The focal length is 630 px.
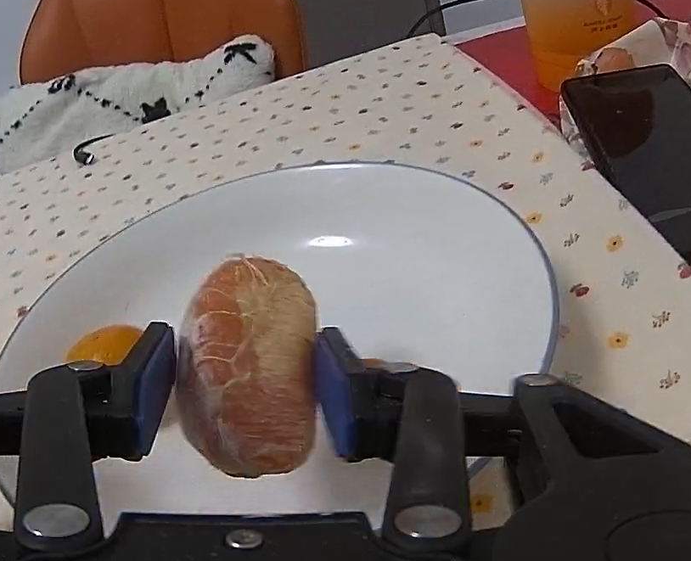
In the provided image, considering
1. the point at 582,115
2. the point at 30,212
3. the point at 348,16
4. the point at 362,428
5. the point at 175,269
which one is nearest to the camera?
the point at 362,428

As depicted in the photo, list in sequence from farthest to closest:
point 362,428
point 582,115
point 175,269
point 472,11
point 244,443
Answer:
point 472,11 > point 582,115 > point 175,269 > point 244,443 > point 362,428

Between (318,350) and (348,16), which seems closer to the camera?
(318,350)

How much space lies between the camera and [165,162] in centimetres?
44.5

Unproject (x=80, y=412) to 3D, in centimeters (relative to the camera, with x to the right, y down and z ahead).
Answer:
(-3.5, 1.9, 8.0)

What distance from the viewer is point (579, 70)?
354 mm

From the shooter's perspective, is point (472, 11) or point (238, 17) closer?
point (238, 17)

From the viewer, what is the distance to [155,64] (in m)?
0.840

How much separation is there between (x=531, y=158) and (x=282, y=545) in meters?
0.297

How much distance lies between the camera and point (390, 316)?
0.820 feet

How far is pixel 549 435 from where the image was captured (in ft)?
0.266

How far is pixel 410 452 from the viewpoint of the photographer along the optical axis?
78mm

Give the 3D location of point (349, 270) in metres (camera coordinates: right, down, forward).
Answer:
(0.002, -0.004, 0.274)

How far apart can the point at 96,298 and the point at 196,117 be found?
0.929 feet

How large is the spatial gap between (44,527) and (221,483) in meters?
0.155

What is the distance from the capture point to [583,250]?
0.256 m

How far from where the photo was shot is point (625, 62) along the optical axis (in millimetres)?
345

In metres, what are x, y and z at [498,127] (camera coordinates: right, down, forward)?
(0.092, -0.087, 0.362)

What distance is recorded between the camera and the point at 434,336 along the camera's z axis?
0.234 meters

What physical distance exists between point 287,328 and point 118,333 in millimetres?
117

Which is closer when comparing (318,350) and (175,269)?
(318,350)

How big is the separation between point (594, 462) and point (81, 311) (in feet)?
0.785

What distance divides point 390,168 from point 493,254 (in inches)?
2.80
